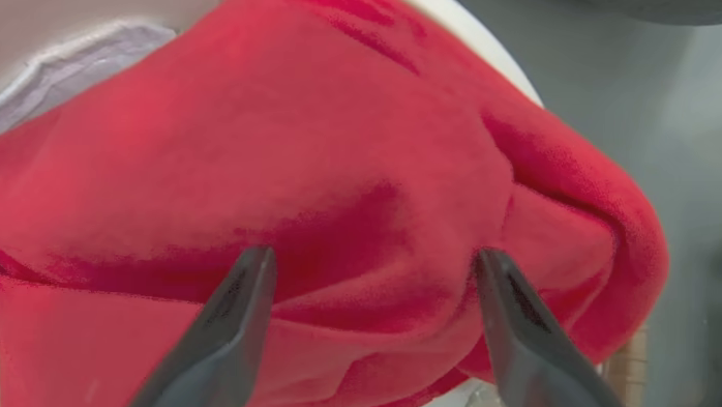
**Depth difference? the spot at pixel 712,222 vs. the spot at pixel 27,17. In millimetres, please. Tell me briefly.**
269 mm.

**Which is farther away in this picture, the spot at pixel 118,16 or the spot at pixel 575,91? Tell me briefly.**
Probably the spot at pixel 575,91.

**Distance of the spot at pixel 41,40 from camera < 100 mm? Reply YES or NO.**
NO

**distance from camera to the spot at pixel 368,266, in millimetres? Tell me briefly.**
Around 119 mm.

